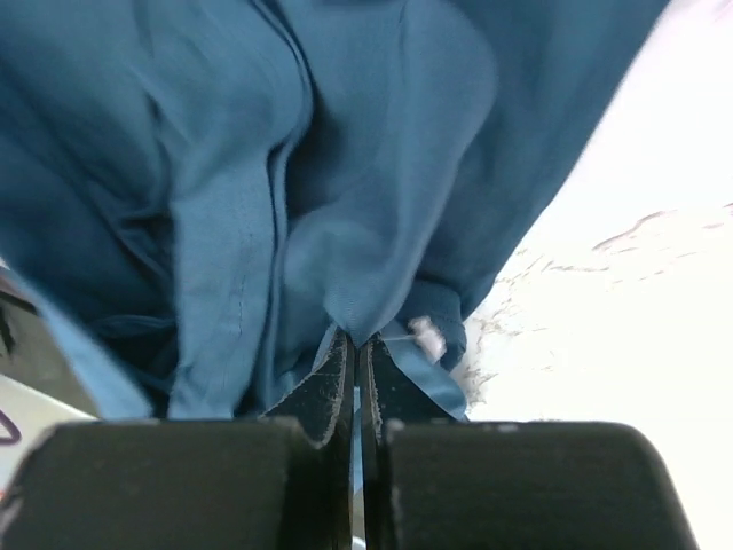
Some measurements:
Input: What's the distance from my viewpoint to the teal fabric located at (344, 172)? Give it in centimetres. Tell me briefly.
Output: 19.4 cm, roughly.
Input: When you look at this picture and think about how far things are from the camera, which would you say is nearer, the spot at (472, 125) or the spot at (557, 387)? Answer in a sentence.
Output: The nearer one is the spot at (472, 125).
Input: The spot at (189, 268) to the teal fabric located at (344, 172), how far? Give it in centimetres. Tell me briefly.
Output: About 7.9 cm, straight-line.
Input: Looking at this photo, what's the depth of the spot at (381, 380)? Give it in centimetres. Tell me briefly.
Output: Maybe 9.7 cm.
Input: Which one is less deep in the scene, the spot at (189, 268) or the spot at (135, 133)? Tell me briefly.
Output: Going with the spot at (189, 268).
